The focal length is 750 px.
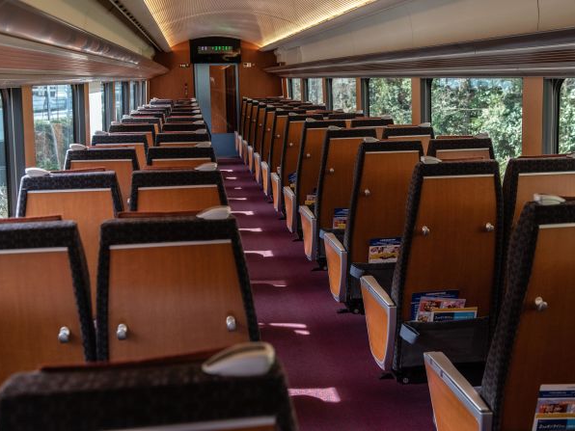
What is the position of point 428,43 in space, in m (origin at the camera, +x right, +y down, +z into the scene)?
(1.76, -2.13, 9.33)

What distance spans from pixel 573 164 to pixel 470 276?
0.76 m

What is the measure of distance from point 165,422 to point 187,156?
455 centimetres

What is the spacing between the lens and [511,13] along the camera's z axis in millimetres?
6663

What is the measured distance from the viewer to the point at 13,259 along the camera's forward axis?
2421mm

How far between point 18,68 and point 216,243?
3.01 metres

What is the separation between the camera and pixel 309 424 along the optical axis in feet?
13.4

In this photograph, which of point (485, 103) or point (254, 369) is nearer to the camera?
point (254, 369)

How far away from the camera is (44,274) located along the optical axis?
2469 millimetres

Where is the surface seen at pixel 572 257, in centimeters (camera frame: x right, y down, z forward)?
(94, 14, 248)

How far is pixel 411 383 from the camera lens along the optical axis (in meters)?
4.16

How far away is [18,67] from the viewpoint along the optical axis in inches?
187

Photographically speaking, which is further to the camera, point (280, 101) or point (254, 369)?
point (280, 101)

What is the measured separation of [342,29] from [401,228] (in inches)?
390

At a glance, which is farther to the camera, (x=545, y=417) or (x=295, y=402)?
(x=295, y=402)

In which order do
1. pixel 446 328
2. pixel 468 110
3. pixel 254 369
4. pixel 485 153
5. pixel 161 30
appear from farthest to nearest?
pixel 161 30
pixel 468 110
pixel 485 153
pixel 446 328
pixel 254 369

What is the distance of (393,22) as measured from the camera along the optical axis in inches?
425

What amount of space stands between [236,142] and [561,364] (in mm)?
19425

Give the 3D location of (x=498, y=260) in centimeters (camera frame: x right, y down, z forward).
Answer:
(109, 23, 387)

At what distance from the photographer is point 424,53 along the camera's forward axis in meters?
7.55

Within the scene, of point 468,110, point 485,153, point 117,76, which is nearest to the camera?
point 485,153

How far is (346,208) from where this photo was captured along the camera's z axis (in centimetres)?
633

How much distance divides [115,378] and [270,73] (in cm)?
2608
